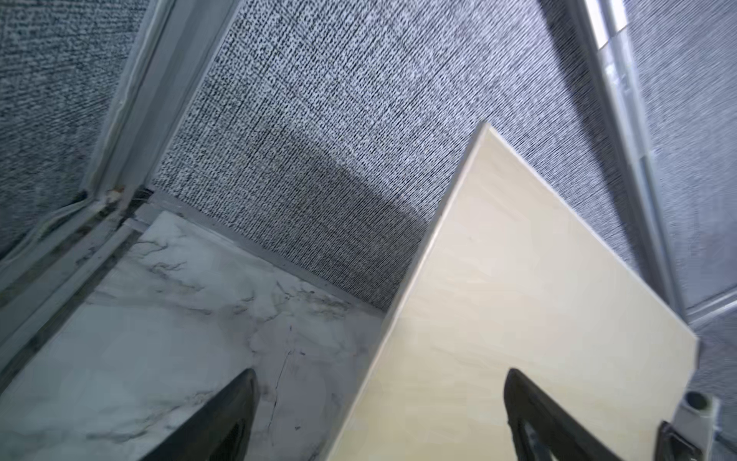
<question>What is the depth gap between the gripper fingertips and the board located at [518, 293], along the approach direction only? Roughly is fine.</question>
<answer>roughly 7 centimeters</answer>
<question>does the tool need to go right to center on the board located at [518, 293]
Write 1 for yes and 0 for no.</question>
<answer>1</answer>
